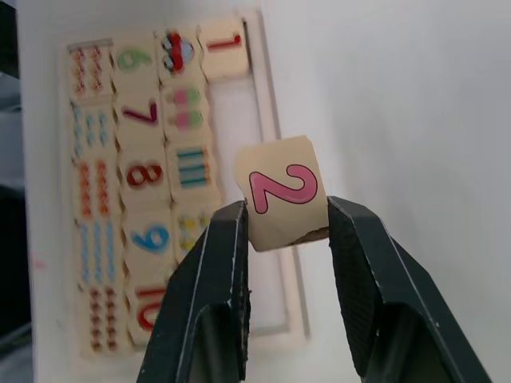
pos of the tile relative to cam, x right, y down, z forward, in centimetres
(0.7, -0.4, 10.0)
